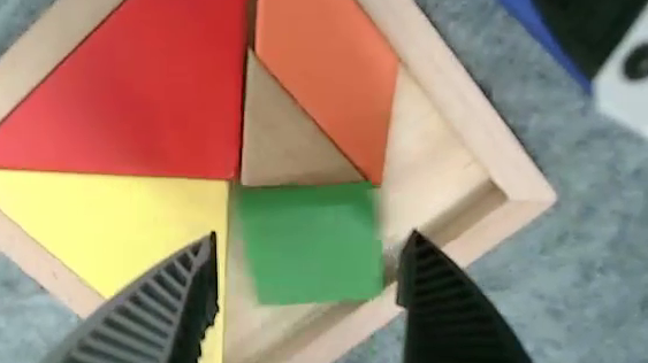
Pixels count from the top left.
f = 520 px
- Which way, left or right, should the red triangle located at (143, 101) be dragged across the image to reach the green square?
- right
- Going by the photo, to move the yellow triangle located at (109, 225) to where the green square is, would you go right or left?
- right
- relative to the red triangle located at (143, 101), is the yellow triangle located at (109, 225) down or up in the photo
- down
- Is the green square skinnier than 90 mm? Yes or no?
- yes
